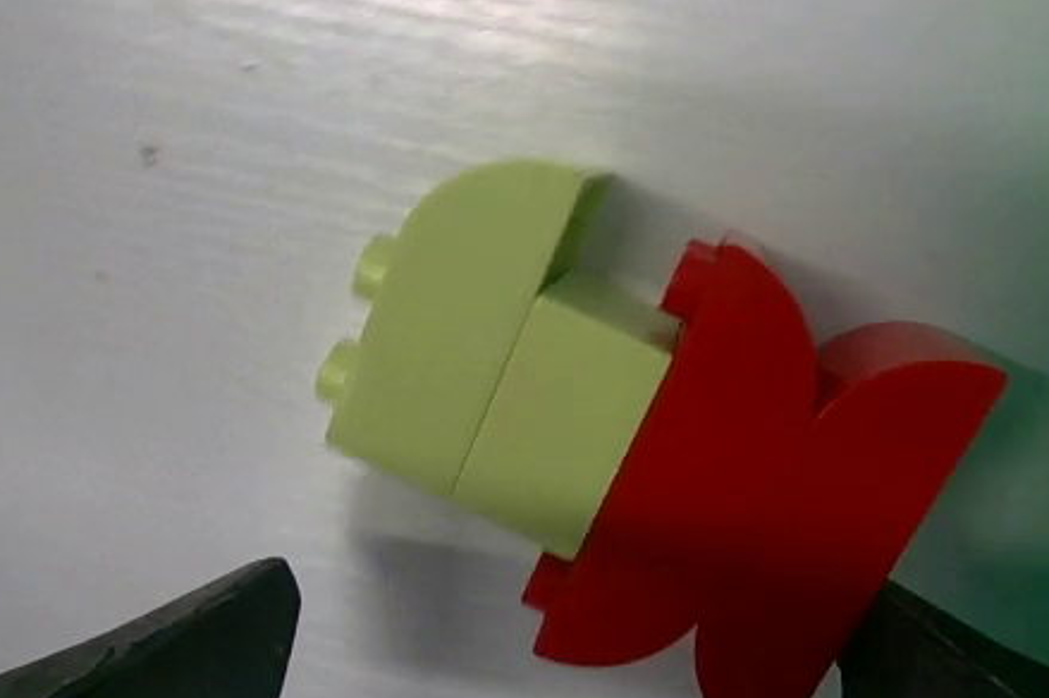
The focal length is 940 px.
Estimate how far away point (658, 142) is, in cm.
13.8
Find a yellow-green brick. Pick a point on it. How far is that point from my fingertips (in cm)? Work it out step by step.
Where the fingertips would meet: at (558, 588), depth ≈ 14.9 cm
Yellow-green brick: at (586, 366), depth ≈ 11.8 cm
Ahead = object depth − fingertip depth = 11.8 − 14.9 = -3.1 cm
Right of the fingertips ≈ 0.5 cm
Down from the fingertips ≈ -3.2 cm
Straight-line distance = √(ahead² + right² + down²) = √((-3.1)² + 0.5² + (-3.2)²) = 4.5 cm
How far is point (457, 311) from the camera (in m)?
0.12
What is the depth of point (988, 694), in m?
0.09
